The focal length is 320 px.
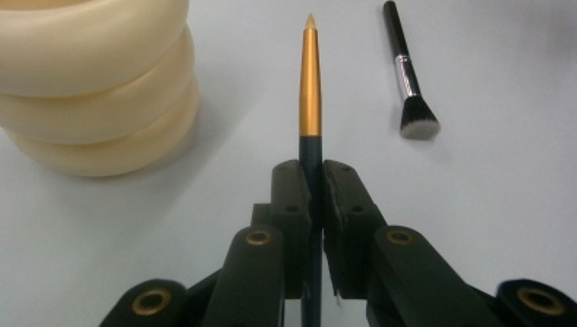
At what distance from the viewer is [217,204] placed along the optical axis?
0.586ft

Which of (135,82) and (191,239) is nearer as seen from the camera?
(135,82)

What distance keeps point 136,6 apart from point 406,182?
17.7 cm

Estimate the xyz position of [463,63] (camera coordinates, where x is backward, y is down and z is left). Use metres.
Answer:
(-0.283, -0.088, -0.154)

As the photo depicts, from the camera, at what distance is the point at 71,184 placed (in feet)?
0.553

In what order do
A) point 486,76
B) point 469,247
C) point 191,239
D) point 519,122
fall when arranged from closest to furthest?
point 191,239 < point 469,247 < point 519,122 < point 486,76

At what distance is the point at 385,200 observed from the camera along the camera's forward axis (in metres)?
0.200

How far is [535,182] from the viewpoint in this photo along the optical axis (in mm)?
231

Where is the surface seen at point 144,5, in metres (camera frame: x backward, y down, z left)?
(-0.114, -0.058, 0.053)

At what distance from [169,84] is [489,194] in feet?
0.700

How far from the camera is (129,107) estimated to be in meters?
0.135

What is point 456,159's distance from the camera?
22.8 centimetres

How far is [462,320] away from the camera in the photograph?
49 millimetres

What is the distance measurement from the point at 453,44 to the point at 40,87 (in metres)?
0.312

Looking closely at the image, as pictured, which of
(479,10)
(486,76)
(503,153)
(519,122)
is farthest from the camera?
(479,10)

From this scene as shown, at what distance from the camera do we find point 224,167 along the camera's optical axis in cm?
19.1

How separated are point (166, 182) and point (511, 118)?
0.268 metres

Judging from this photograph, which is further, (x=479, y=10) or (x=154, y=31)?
(x=479, y=10)

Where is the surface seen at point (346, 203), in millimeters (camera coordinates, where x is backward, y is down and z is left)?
(-82, 10, -15)

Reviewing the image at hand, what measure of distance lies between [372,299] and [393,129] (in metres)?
0.174

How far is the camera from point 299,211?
7.6 cm

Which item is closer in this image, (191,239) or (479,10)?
(191,239)

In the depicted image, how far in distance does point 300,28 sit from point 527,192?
0.690 ft
